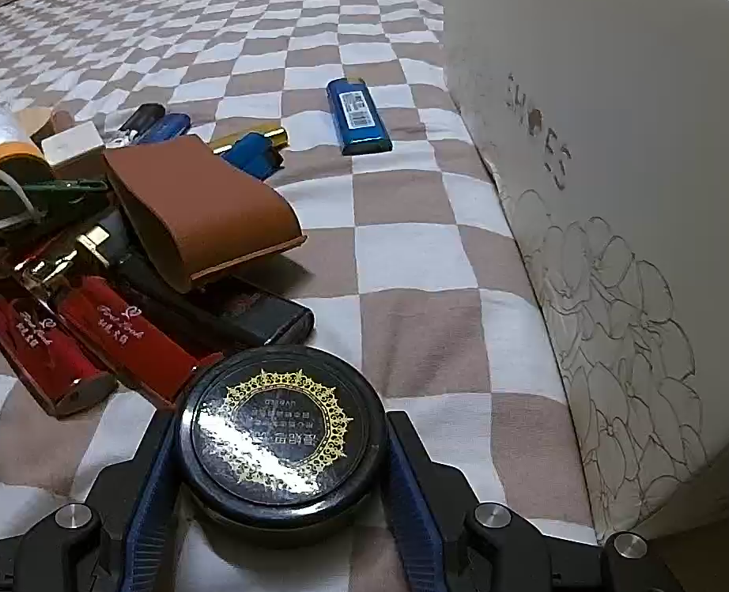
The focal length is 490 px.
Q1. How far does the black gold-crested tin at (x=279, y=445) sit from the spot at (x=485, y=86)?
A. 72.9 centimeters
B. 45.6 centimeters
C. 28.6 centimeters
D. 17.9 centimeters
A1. D. 17.9 centimeters

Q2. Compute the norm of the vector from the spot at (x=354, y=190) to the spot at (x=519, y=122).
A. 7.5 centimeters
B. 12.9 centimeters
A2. A. 7.5 centimeters

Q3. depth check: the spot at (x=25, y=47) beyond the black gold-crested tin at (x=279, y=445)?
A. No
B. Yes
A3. B. Yes

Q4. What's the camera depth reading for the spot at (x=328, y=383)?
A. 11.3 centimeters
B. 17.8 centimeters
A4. A. 11.3 centimeters

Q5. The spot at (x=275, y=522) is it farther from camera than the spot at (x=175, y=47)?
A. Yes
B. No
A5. B. No

